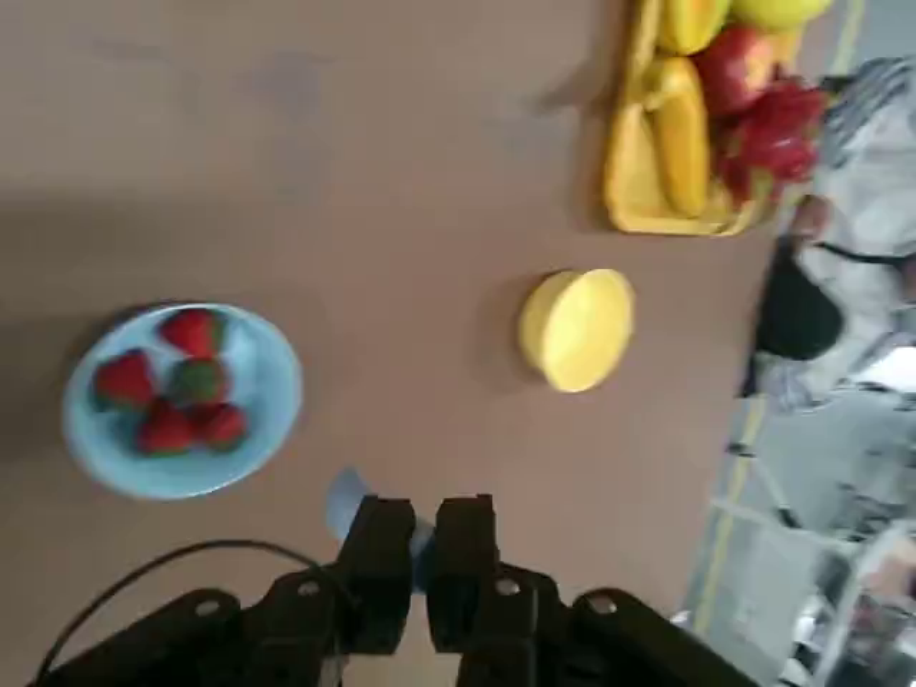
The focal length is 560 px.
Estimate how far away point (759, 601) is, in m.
2.64
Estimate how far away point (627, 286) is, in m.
0.61
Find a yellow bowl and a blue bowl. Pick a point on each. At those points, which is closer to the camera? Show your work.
Yellow bowl: pixel (577, 329), depth ≈ 56.1 cm
Blue bowl: pixel (185, 397), depth ≈ 33.2 cm
Comparison: 33.2 < 56.1
Answer: blue bowl
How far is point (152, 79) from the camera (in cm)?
29.5
